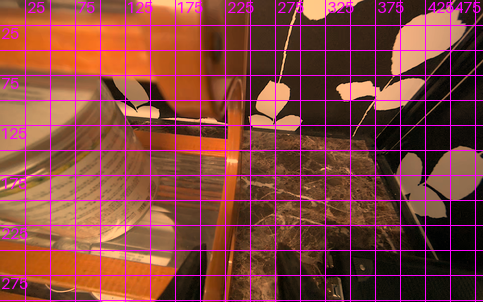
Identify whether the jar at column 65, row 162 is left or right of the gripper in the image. left
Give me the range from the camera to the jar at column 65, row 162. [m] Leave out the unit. 0.081
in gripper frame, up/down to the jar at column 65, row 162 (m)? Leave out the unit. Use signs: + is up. 0.049
